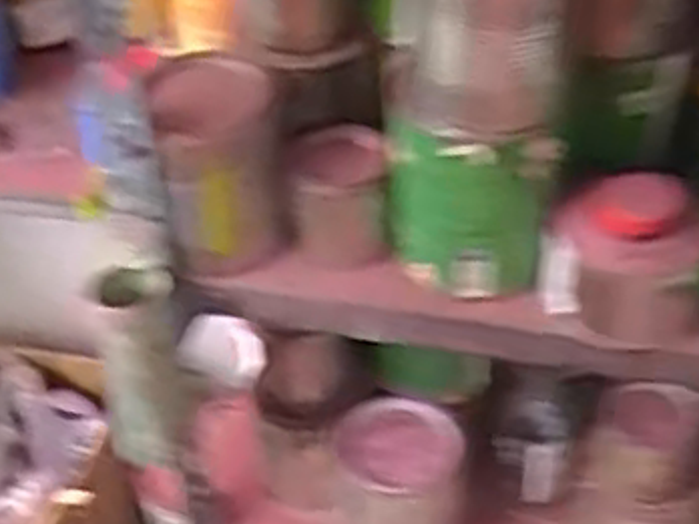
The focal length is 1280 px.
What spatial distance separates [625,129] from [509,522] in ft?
1.24

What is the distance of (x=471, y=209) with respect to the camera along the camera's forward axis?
77.6 centimetres

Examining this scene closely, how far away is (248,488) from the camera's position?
1.07m

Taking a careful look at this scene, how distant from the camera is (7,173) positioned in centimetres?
102.4

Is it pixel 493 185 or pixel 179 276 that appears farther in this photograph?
pixel 179 276

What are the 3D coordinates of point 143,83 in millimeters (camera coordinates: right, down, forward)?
(-129, -112, 805)

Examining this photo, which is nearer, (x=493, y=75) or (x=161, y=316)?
(x=493, y=75)

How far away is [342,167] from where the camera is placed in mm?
823

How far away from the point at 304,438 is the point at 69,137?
1.068 feet

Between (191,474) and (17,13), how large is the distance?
0.43 metres

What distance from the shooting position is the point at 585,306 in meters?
0.78

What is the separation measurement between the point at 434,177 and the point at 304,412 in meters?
0.30

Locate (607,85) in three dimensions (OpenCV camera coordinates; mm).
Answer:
(156, -107, 777)

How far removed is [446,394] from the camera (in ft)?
3.27

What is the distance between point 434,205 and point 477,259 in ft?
0.14

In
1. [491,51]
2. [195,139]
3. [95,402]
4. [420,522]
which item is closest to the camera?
[491,51]

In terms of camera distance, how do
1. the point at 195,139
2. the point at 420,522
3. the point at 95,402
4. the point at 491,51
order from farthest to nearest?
the point at 95,402
the point at 420,522
the point at 195,139
the point at 491,51

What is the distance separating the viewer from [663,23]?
0.78m

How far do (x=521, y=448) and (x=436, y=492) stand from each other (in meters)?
0.10

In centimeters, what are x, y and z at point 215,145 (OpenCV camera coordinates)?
(-8.3, -7.2, 79.8)

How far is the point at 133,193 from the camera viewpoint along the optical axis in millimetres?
814

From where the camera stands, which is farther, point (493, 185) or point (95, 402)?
point (95, 402)

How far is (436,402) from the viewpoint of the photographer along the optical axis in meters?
1.00
